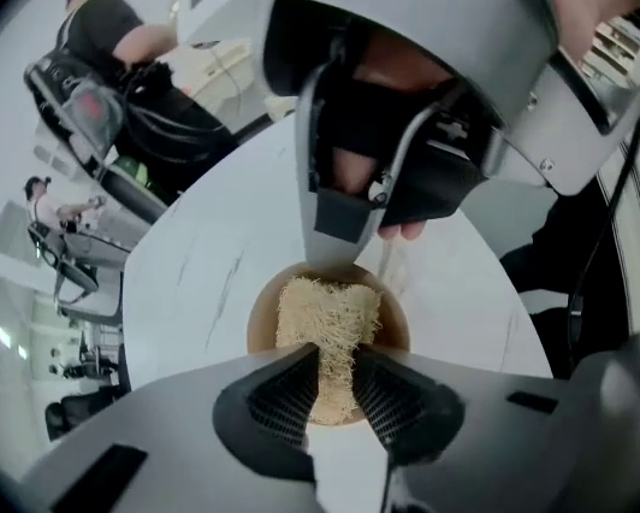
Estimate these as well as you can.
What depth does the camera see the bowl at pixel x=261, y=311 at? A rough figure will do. 0.13m.
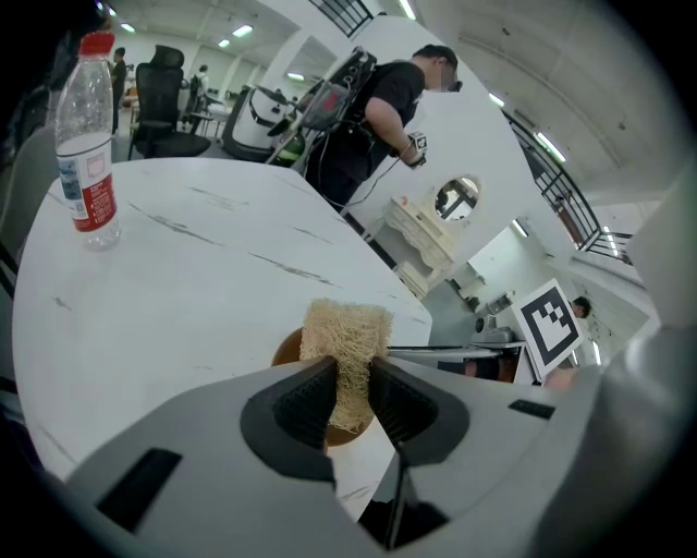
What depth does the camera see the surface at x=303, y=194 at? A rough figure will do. 0.45m.
